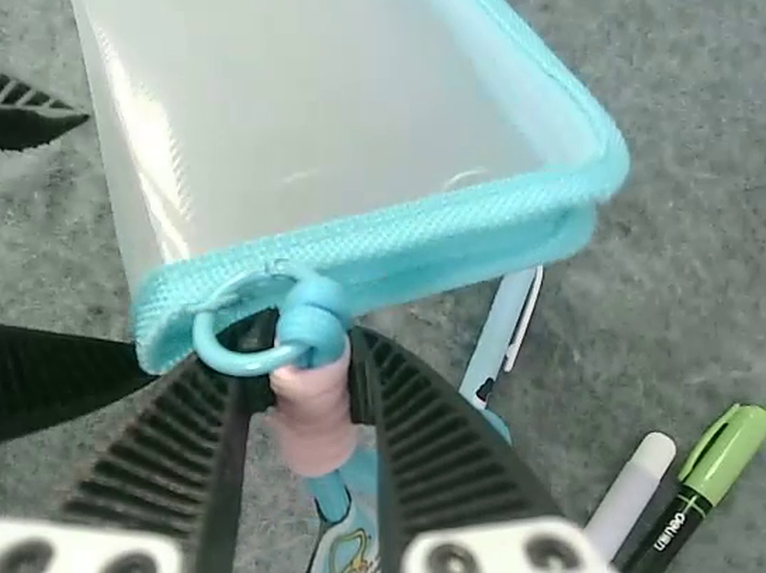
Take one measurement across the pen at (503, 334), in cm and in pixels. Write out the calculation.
Real size ≈ 1.5 cm
Edge pixels: (482, 326), (521, 341)
Size in pixels = sqrt((521 - 482)^2 + (341 - 326)^2) = 42 px
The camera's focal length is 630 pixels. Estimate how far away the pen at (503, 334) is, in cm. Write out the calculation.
Depth = focal length * real size / size in pixels = 630 * 1.5 / 42 = 22.5 cm
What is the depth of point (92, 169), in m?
0.234
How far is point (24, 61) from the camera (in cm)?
24.0
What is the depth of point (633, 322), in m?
0.240
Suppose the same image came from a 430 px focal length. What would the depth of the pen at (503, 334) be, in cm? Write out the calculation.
Depth = focal length * real size / size in pixels = 430 * 1.5 / 42 = 15.4 cm
